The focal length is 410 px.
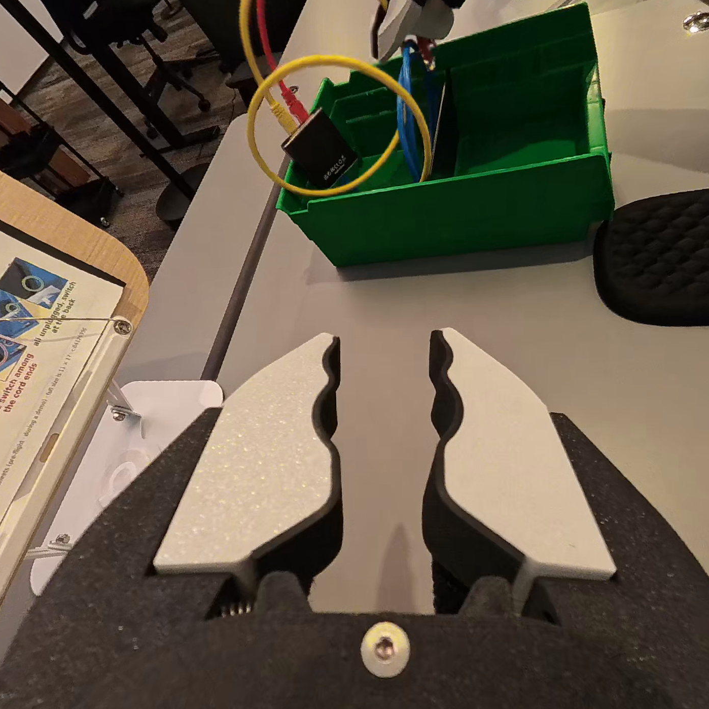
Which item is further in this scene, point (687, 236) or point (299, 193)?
point (299, 193)

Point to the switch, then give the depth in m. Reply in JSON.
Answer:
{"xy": [320, 150], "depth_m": 0.420}

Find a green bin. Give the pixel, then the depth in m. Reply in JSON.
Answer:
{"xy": [457, 219], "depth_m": 0.367}

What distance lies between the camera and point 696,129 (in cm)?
37.5

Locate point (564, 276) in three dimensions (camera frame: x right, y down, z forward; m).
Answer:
(0.194, -0.071, 0.359)

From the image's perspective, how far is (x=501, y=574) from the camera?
0.062m

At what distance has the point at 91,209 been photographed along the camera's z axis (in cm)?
229.4

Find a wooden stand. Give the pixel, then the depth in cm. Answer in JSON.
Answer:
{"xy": [126, 271], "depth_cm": 36.4}

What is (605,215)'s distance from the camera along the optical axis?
0.328 metres

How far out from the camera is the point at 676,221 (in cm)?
31.9

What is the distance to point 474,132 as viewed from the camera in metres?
0.491

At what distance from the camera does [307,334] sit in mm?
448

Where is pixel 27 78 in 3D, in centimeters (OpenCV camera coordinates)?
(-316.7, -269.6, 439.7)

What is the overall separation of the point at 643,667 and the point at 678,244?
37.1 cm

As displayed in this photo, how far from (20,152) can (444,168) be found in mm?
2578

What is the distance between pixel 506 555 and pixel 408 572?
267 millimetres

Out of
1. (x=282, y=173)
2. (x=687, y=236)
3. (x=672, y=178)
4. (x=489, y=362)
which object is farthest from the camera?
(x=282, y=173)

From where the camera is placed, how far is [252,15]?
117.7 cm

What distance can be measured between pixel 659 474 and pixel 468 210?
0.829 feet

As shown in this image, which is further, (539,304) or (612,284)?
(539,304)

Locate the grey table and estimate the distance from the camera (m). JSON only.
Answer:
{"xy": [642, 456], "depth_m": 0.268}
